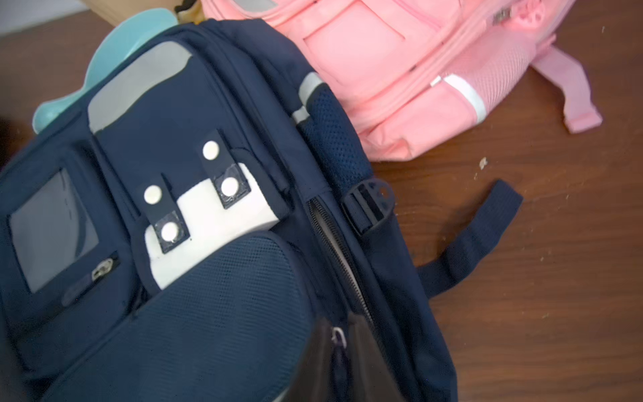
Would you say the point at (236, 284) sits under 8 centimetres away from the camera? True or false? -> false
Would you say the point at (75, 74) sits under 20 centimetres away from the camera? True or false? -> false
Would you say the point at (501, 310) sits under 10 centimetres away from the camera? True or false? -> false
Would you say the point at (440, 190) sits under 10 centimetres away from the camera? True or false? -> false
